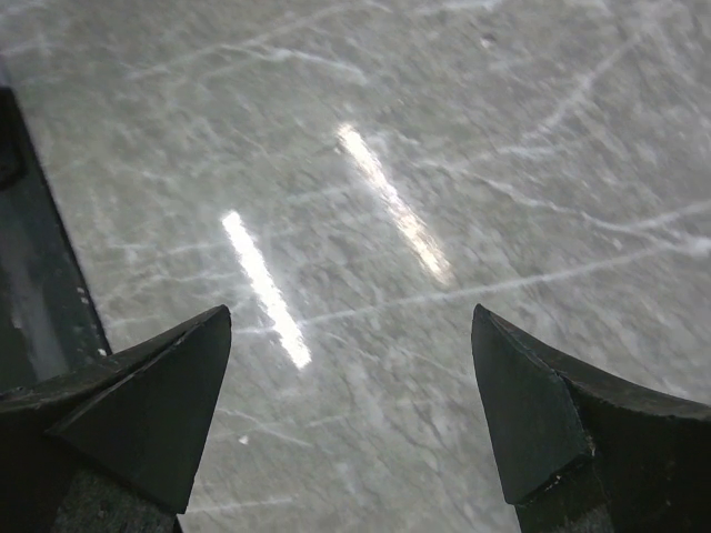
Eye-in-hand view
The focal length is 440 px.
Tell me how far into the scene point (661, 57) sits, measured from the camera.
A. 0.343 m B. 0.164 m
A.
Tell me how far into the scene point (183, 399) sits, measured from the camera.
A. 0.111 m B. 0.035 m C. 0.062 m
A.
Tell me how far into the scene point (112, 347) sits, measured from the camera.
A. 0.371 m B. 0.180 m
A.
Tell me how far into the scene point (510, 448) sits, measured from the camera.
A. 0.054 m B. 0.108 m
B.
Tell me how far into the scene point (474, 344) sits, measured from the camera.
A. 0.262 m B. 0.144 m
B.
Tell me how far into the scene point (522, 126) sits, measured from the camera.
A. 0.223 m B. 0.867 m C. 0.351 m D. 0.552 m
C.
